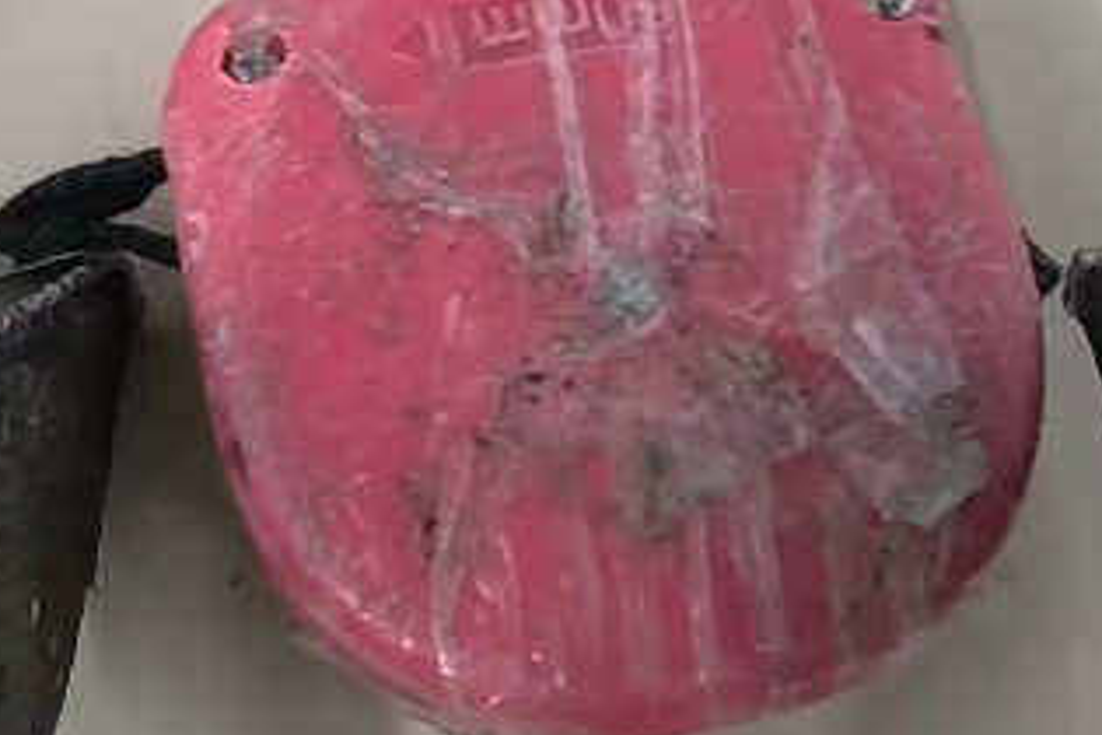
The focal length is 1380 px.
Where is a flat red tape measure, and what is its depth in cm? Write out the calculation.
Location: (599, 393)
Endpoints: (212, 404), (1020, 237)
Span in pixels = √((1020 − 212)² + (404 − 237)²) = 825 px
Actual span ≈ 5.4 cm
Distance = focal length × actual span ÷ span in pixels = 1380 × 5.4 ÷ 825 = 9.0 cm
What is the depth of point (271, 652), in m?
0.094
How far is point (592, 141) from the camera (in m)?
0.090
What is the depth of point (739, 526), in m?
0.083
